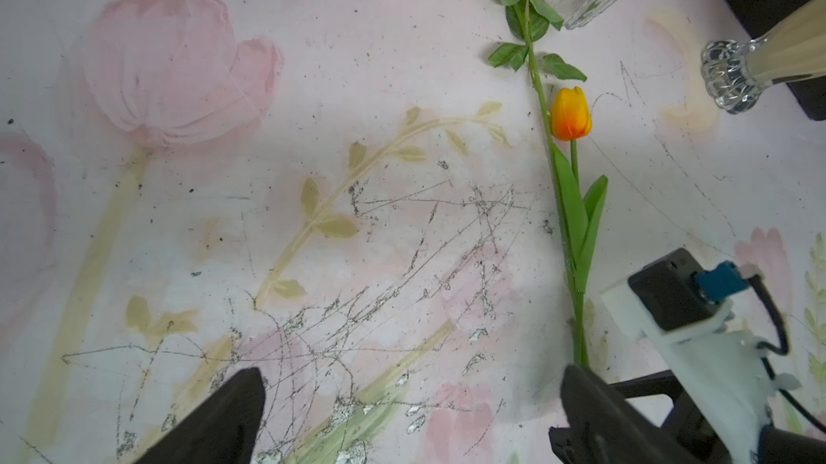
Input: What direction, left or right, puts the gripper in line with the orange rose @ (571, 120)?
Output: Right
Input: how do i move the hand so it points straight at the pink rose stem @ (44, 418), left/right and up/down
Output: Left 7.5 inches, then down 3.1 inches
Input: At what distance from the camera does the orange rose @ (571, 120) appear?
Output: Approx. 10.9 inches
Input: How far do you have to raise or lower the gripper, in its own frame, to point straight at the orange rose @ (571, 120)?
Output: Up 0.9 inches
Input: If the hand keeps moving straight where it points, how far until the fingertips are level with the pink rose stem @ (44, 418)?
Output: Approx. 1.5 inches
